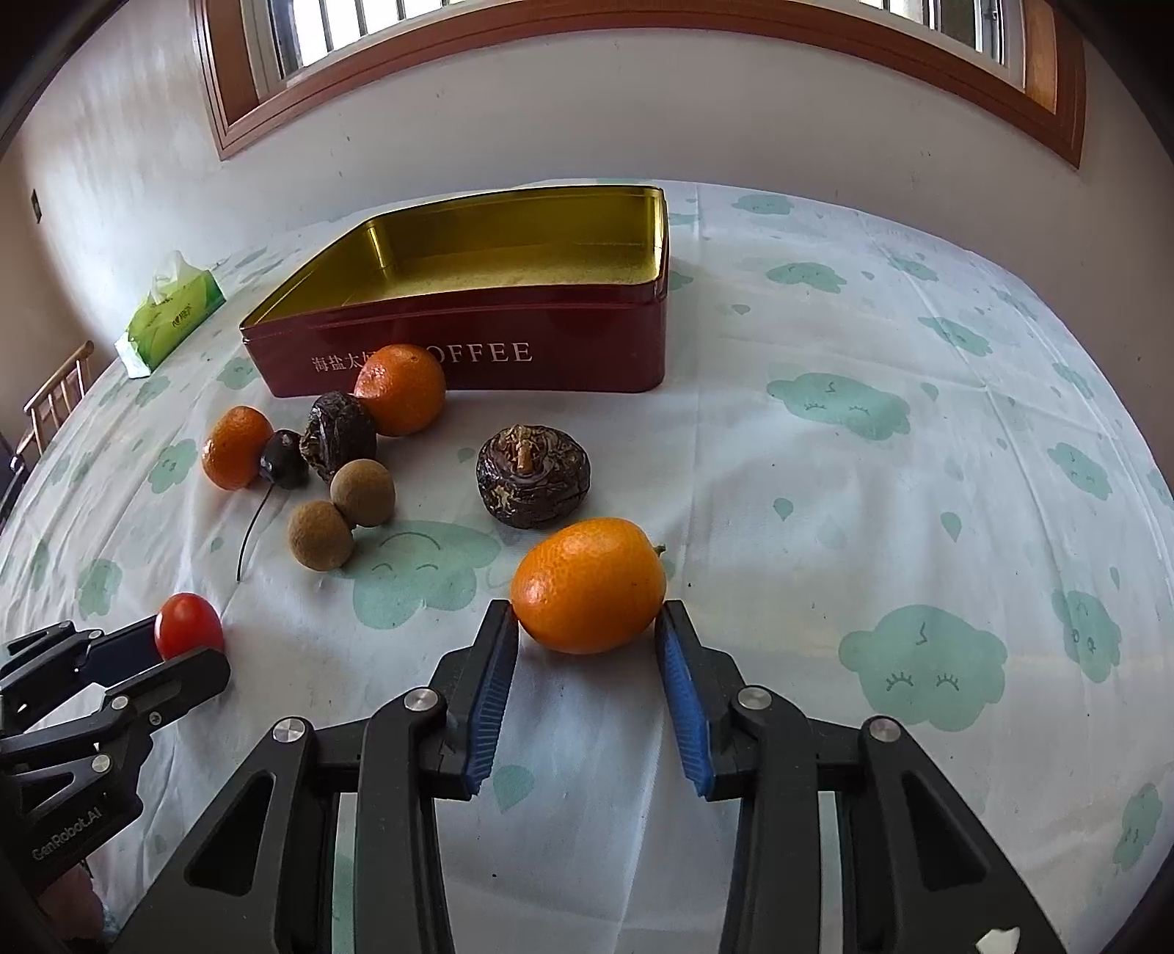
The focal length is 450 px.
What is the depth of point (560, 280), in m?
0.268
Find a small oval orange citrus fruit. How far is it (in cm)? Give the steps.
Position in the image: (588, 588)
Edges: (521, 622), (657, 554)
Span in pixels = sqrt((657 - 521)**2 + (622 - 554)**2) = 152 px
Actual span ~ 3.8 cm
Depth = focal length * actual span / span in pixels = 450 * 3.8 / 152 = 11.2 cm
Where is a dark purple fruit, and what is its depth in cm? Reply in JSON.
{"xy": [283, 465], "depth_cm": 16.2}
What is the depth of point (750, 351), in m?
0.208
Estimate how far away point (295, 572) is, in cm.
14.7
